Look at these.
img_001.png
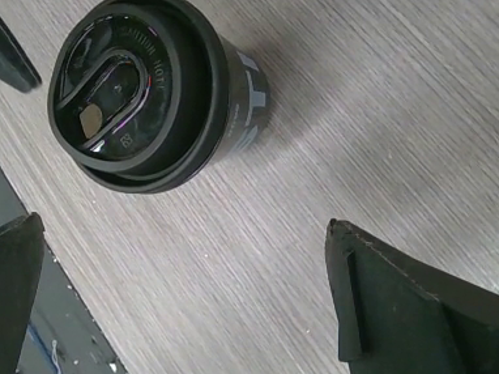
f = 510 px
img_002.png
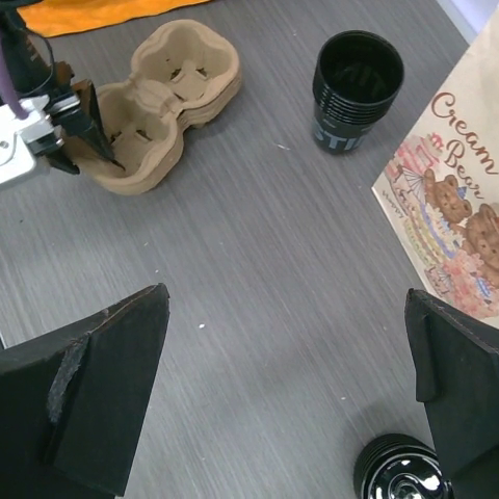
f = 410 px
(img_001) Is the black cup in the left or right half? left
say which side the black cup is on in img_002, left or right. right
